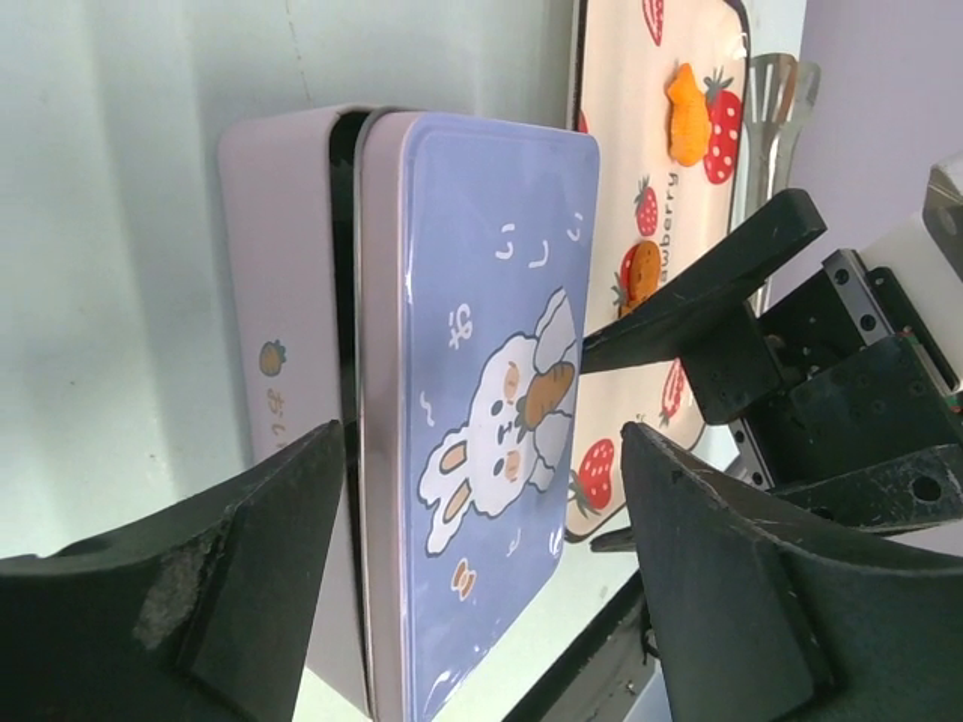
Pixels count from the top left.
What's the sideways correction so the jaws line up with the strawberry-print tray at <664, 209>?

Close to 129 mm to the right.

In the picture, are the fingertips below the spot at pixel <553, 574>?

No.

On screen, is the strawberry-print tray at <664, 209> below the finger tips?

No.

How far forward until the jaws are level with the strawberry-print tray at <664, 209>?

Still 268 mm.

